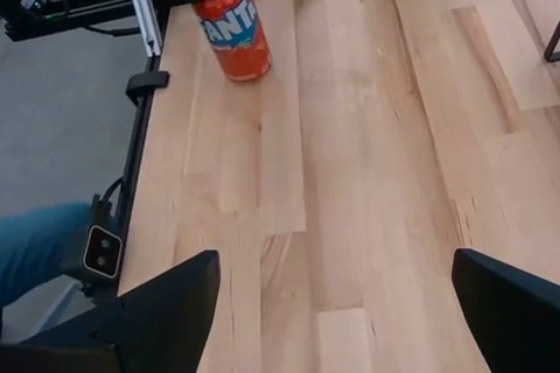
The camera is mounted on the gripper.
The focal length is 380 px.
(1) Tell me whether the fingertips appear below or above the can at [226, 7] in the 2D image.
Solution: Below.
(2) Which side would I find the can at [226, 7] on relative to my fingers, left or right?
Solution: Left.
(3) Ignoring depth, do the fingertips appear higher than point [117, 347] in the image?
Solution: Yes.
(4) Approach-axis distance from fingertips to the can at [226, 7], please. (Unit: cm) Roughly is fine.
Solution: 34 cm.
